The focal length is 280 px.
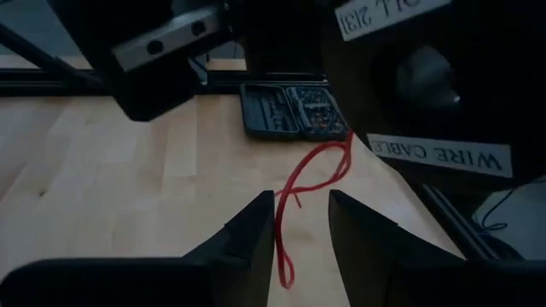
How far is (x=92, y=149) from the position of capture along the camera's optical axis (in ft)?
1.282

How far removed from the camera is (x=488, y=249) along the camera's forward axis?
0.311m

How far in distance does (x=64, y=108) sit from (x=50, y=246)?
0.280 m

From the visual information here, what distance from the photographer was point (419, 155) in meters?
0.084

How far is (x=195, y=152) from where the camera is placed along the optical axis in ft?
1.346

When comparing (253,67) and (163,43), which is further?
(253,67)

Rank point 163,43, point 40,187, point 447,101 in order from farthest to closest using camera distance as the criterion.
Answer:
point 40,187 → point 163,43 → point 447,101

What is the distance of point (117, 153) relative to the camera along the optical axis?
0.389 metres

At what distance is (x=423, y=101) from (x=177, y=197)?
0.317m

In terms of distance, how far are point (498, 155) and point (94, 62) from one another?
121 millimetres

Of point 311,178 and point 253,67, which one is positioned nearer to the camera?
point 253,67

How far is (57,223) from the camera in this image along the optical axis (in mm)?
295

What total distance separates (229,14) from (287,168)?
30.2cm

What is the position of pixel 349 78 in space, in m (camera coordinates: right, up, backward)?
(0.024, 0.025, -0.090)

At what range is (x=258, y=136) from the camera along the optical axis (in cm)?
45.2

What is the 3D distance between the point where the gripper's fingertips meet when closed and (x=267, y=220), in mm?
33

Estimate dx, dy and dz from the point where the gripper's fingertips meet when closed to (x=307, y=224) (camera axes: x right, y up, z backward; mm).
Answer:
(29, -66, -224)

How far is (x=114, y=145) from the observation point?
0.402 metres

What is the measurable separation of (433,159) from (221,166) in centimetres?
33.5

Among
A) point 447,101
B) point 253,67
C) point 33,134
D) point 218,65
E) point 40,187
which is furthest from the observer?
point 218,65

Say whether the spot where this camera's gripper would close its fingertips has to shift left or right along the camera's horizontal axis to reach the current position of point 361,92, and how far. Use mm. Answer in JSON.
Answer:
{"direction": "right", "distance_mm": 17}

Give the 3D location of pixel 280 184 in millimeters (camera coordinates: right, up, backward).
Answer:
(7, -41, -378)

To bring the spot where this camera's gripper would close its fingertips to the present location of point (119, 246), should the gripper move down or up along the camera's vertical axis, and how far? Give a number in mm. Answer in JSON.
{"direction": "down", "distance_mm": 77}

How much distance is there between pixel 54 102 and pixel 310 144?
0.444 meters

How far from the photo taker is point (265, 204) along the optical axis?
90mm

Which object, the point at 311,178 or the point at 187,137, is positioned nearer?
the point at 311,178

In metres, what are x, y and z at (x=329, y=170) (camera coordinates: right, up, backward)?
(0.082, -0.024, -0.412)
